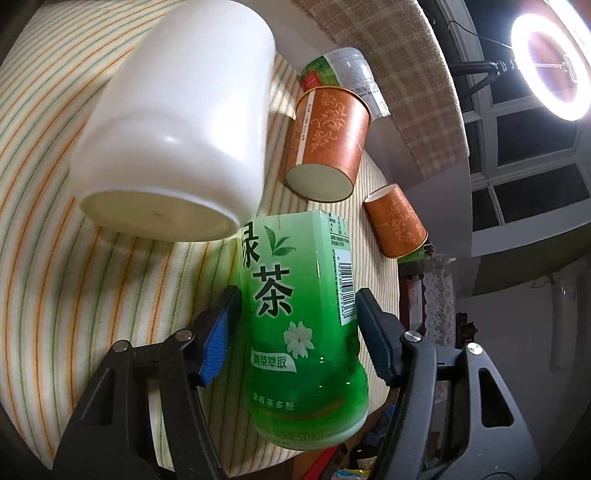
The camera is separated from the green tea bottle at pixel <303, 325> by 0.089 metres.
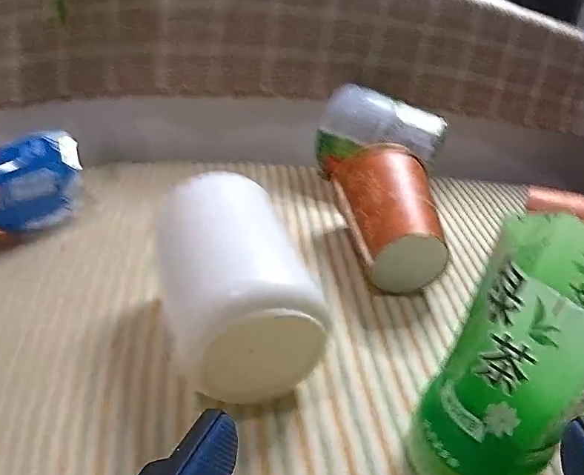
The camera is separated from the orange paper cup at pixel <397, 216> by 0.269 metres.
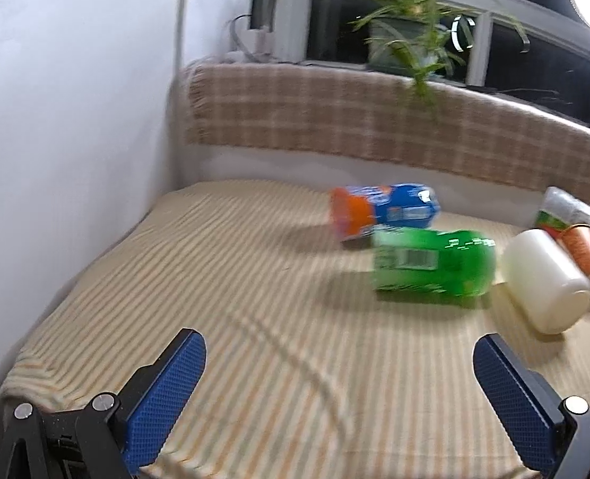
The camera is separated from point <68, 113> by 0.293 metres.
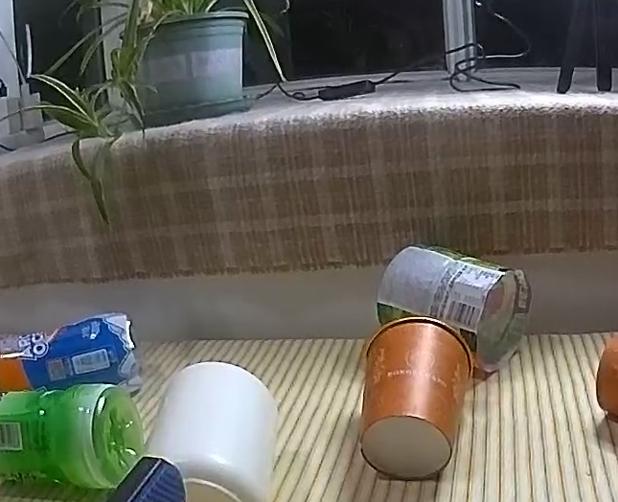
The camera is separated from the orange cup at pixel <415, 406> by 0.314 metres.
